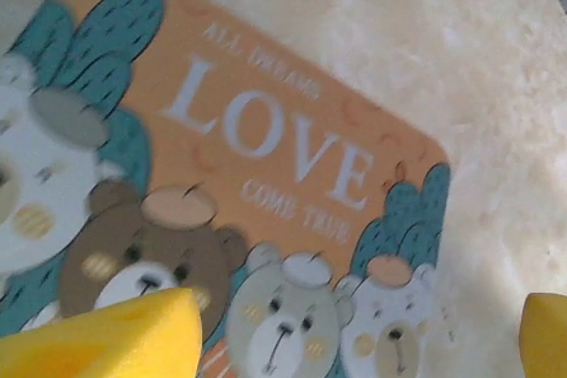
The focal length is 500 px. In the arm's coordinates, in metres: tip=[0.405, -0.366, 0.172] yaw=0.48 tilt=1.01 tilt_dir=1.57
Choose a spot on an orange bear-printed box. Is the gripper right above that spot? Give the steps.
Orange bear-printed box: at (151, 148)
Where the gripper would land: (203, 325)
Error right in the image ≈ -0.025 m
Error up in the image ≈ 0.052 m
Image right, in the arm's axes = (cos(yaw), sin(yaw)) = (cos(0.48), sin(0.48)) = (0.887, 0.462)
Image up, in the arm's axes = (-sin(yaw), cos(yaw)) = (-0.462, 0.887)
Move = error right × image right + error up × image up = -0.025 × (0.887, 0.462) + 0.052 × (-0.462, 0.887) = (-0.046, 0.035) m
Target = tip + move = (0.405, -0.366) + (-0.046, 0.035) = (0.359, -0.331) m
Distance to move = √((-0.046)² + 0.035²) = 0.058 m
Lined up (within 0.02 m)? 0.058 ≥ 0.02, so no
